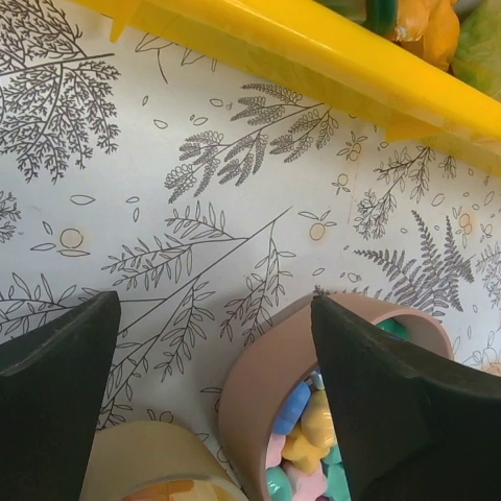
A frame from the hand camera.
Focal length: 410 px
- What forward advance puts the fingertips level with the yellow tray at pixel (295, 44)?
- 2.4 cm ahead.
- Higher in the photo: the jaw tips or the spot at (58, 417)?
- The jaw tips are higher in the photo.
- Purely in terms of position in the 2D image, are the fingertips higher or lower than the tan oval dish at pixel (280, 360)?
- In the 2D image, the fingertips appear higher than the tan oval dish at pixel (280, 360).
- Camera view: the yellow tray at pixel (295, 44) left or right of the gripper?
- Right, as far as I can tell.
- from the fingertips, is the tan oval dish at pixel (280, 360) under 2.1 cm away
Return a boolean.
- False
